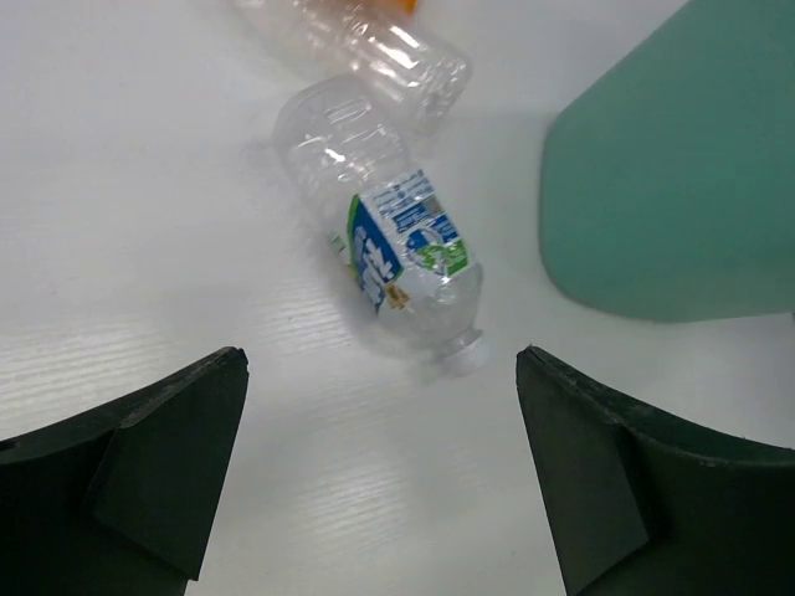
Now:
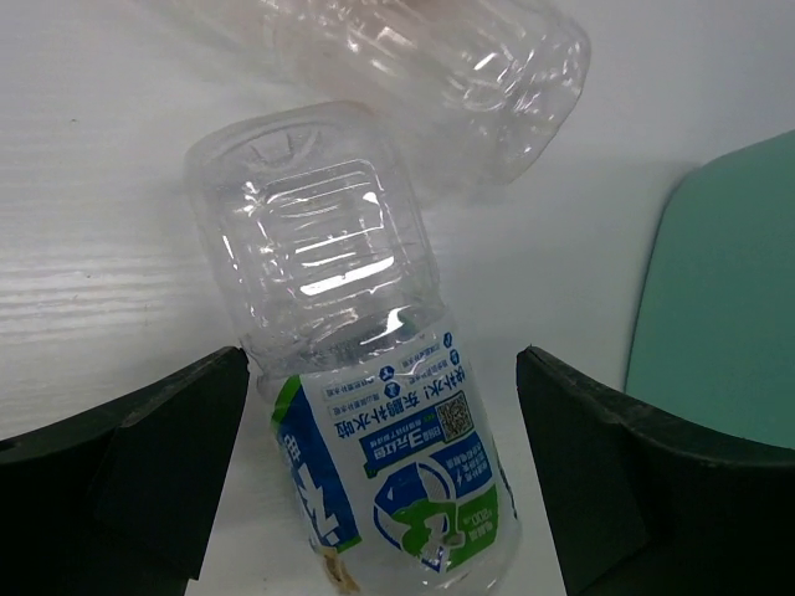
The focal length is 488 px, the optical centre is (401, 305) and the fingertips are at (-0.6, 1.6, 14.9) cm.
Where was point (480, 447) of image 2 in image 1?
[448, 221]
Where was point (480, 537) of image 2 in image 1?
[459, 261]
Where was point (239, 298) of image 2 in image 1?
[312, 189]
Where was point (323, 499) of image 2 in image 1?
[381, 254]
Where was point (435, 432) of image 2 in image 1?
[425, 213]
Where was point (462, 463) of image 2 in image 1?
[442, 227]
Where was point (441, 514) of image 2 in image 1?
[439, 251]
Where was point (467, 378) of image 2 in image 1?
[434, 189]
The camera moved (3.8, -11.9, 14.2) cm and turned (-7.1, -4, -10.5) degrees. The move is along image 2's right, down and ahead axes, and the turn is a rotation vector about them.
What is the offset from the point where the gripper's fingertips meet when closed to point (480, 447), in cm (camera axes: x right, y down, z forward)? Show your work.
Same point in image 1: (448, 221)
Lens distortion: small
Corrected for the turn = (448, 221) rotated by (7.1, 4, 10.5) degrees = (505, 170)
Shift in y = 170 - 447 = -277 px
Pixels from centre = 170 - 305 = -135 px
Depth = (focal length * move down - pixels from centre * move ahead) / shift = (488 * (-11.9) - (-135) * 14.2) / (-277) = (-5807.2 - (-1917)) / (-277) = -3890.2 / (-277) = 14.0 cm
Right of the camera = (x - centre x) * depth / focal length = (480 - 401) * 14.0 / 488 = 2.3 cm
Down from the camera = (y - centre y) * depth / focal length = (447 - 305) * 14.0 / 488 = 4.1 cm
Offset = (right, down, depth) - fingertips = (2.3, 4.1, 14.0) - (-0.6, 1.6, 14.9) = (2.9, 2.5, -0.9) cm
Is that point where the fingertips would close? maybe
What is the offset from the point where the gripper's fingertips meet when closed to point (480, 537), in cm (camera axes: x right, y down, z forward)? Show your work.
Same point in image 1: (459, 261)
Lens distortion: small
Corrected for the turn = (459, 261) rotated by (7.1, 4, 10.5) degrees = (508, 213)
Shift in y = 213 - 537 = -324 px
Pixels from centre = 213 - 305 = -92 px
Depth = (focal length * move down - pixels from centre * move ahead) / shift = (488 * (-11.9) - (-92) * 14.2) / (-324) = (-5807.2 - (-1306.4)) / (-324) = -4500.8 / (-324) = 13.9 cm
Right of the camera = (x - centre x) * depth / focal length = (480 - 401) * 13.9 / 488 = 2.3 cm
Down from the camera = (y - centre y) * depth / focal length = (537 - 305) * 13.9 / 488 = 6.6 cm
Offset = (right, down, depth) - fingertips = (2.3, 6.6, 13.9) - (-0.6, 1.6, 14.9) = (2.9, 5.0, -1.0) cm
Is that point where the fingertips would close? no
